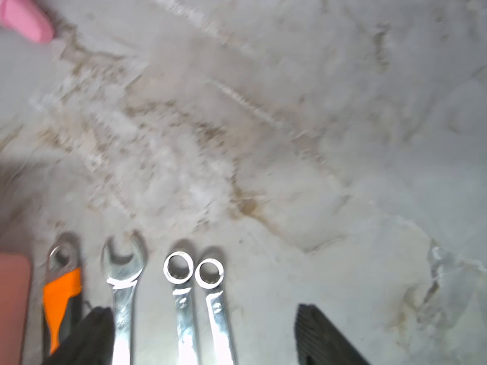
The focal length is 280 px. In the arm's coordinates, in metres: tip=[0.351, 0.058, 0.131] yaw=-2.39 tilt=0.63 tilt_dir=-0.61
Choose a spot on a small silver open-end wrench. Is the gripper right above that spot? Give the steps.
Small silver open-end wrench: at (216, 304)
Going straight down, the gripper lands at: (231, 257)
Offset right in the image ≈ -0.011 m
Offset up in the image ≈ -0.032 m
Image right, in the arm's axes = (cos(yaw), sin(yaw)) = (cos(-2.39), sin(-2.39)) = (-0.731, -0.683)
Image up, in the arm's axes = (-sin(yaw), cos(yaw)) = (0.683, -0.731)
Move = offset right × image right + offset up × image up = -0.011 × (-0.731, -0.683) + (-0.032) × (0.683, -0.731) = (-0.014, 0.031) m
Goal = tip + move = (0.351, 0.058) + (-0.014, 0.031) = (0.337, 0.089) m
Distance to move = √((-0.014)² + 0.031²) = 0.034 m
Lined up (within 0.02 m)? 0.034 ≥ 0.02, so no
